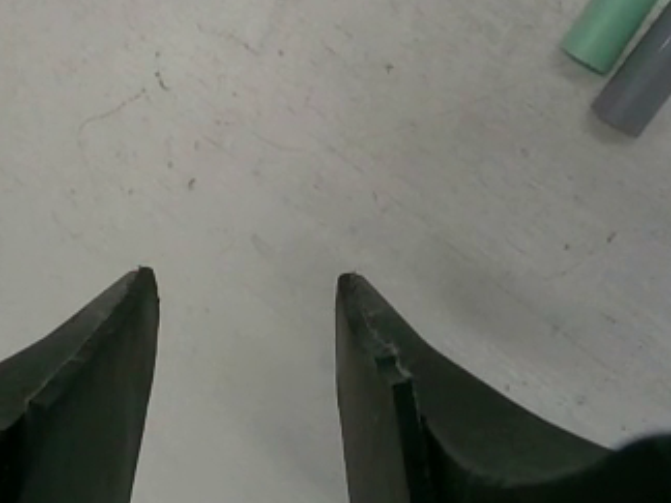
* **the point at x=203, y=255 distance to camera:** 0.25m
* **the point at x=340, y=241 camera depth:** 0.23m
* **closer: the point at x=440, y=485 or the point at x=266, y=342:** The point at x=440, y=485
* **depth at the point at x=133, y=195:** 0.26m
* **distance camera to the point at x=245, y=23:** 0.23m
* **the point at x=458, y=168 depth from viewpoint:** 0.21m
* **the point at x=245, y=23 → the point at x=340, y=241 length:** 0.07m
